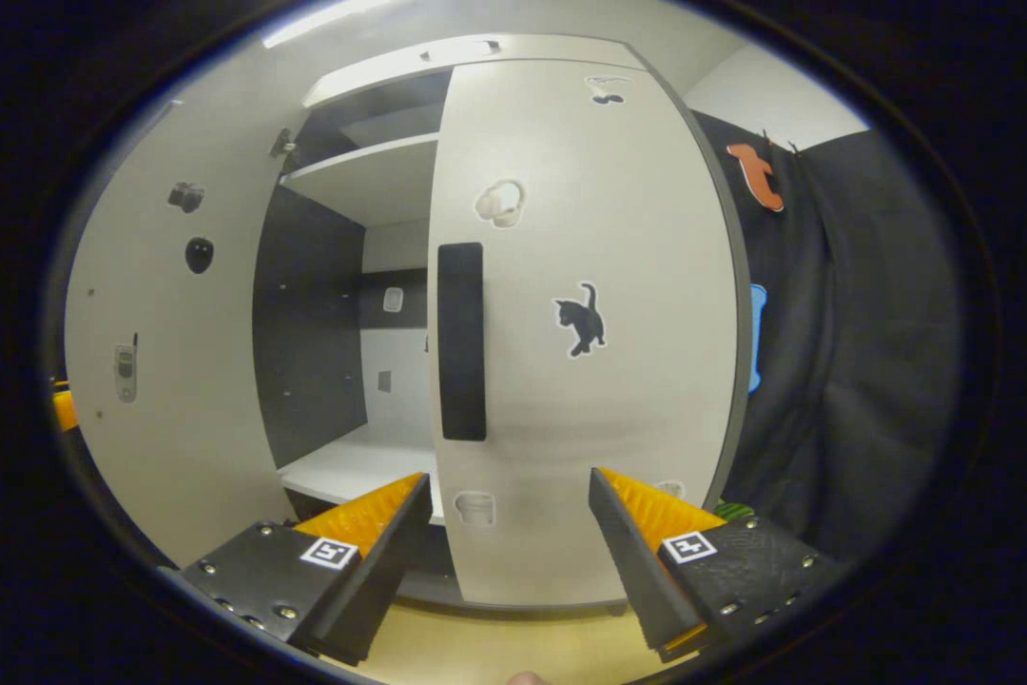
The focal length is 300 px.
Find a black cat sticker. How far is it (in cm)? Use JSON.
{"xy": [581, 319], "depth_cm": 21.1}
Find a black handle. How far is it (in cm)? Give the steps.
Location: (461, 341)
Opposite edges: (437, 342), (484, 341)
Size in pixels = √((484 − 437)² + (342 − 341)²) = 47 px
Real size ≈ 3.0 cm
Distance = focal length × real size / size in pixels = 300 × 3.0 / 47 = 19.1 cm
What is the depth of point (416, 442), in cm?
45.1
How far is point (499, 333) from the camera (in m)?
0.22
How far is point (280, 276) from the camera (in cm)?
31.2
